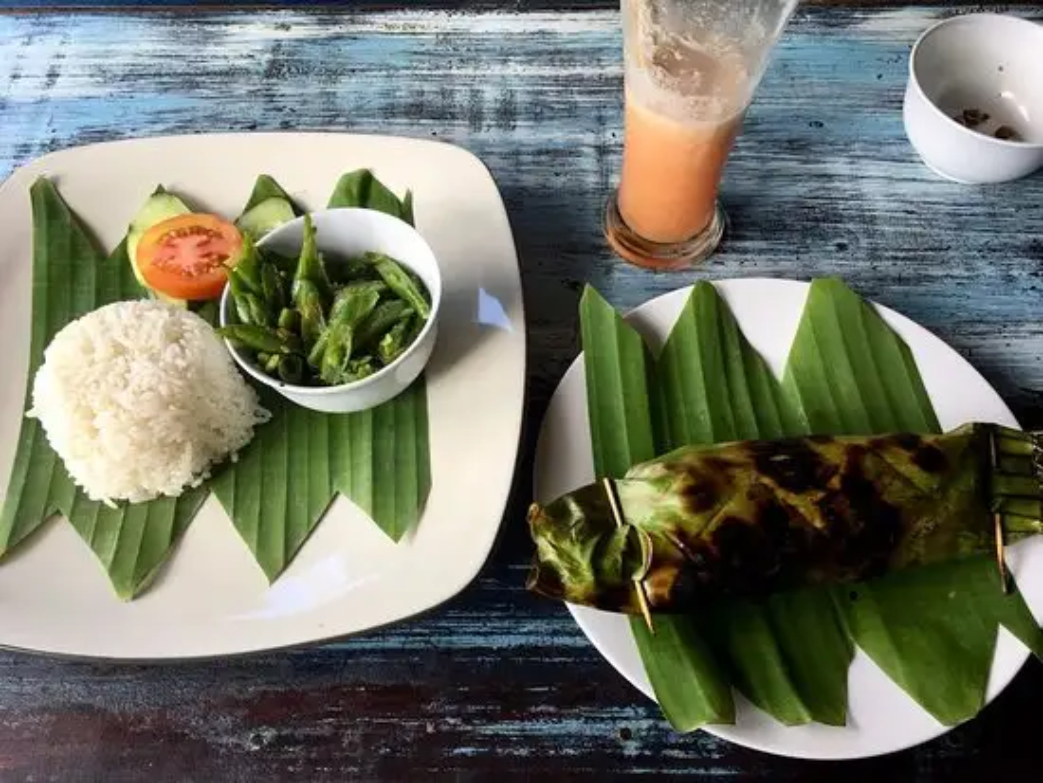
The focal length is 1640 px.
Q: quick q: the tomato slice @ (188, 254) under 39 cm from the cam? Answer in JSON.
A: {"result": false}
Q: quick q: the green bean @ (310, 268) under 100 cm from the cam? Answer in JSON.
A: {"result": true}
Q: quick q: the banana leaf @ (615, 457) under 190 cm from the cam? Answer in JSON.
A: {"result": true}
